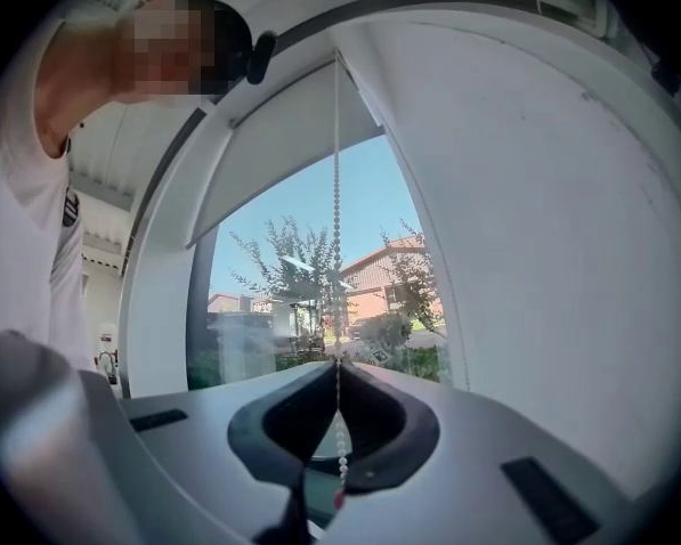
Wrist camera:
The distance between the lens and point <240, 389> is 65 millimetres.
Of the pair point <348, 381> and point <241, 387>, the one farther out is point <348, 381>.
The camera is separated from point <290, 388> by 70 millimetres.
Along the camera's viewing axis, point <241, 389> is 65 millimetres out.
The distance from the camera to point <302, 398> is 70 millimetres.
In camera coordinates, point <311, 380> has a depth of 80 millimetres.
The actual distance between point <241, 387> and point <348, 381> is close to 57 millimetres.
